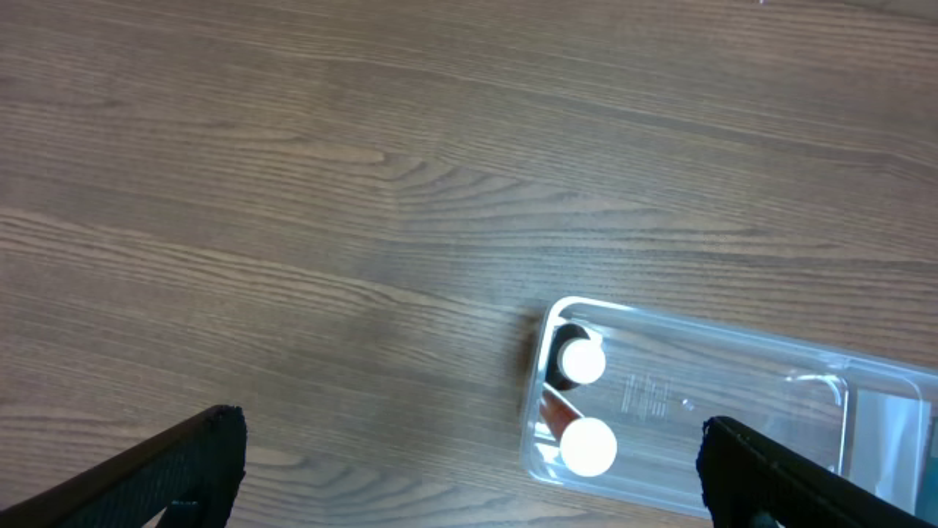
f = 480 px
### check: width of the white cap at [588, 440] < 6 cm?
yep

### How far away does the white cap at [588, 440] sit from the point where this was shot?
around 287 mm

